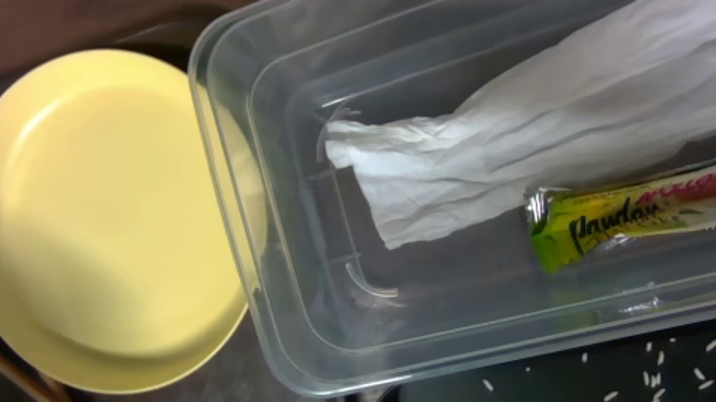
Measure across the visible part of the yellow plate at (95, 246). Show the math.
Actual size: about 18.5 cm
Edge pixels: (46, 63), (133, 390)
Size in pixels = sqrt((133 - 46)^2 + (390 - 63)^2) = 338 px
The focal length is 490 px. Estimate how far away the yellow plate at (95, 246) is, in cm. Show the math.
Depth = focal length * actual size / size in pixels = 490 * 18.5 / 338 = 26.8 cm
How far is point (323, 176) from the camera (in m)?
0.254
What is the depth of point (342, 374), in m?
0.167
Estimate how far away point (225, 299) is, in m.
0.271
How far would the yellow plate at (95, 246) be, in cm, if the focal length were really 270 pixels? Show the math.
Depth = focal length * actual size / size in pixels = 270 * 18.5 / 338 = 14.8 cm
